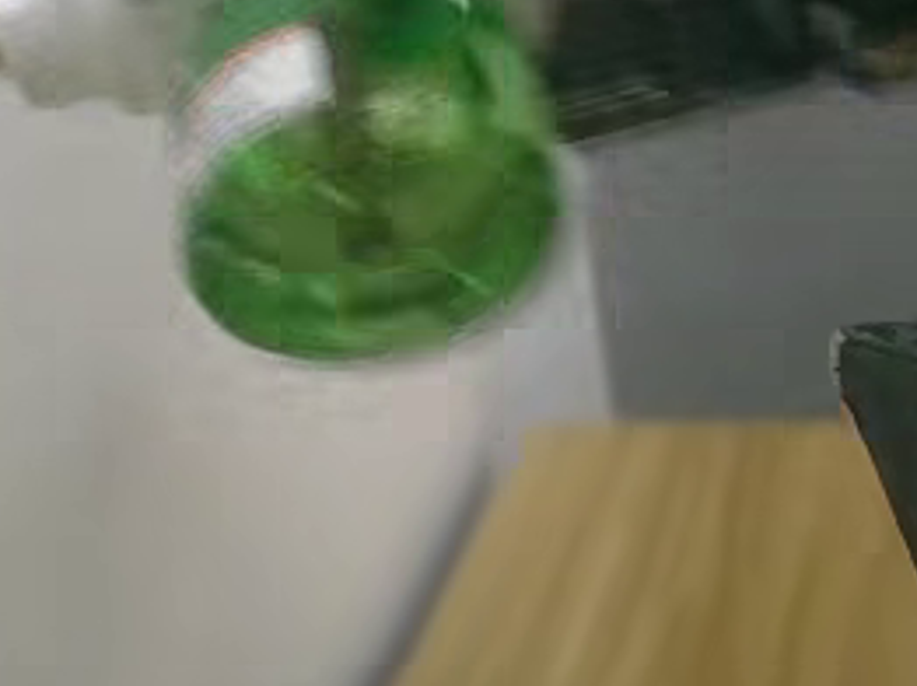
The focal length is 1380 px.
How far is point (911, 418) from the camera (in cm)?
9.5
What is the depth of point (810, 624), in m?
0.472
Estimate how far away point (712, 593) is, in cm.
50.0
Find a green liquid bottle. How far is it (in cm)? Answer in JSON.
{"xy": [369, 183], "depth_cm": 15.3}
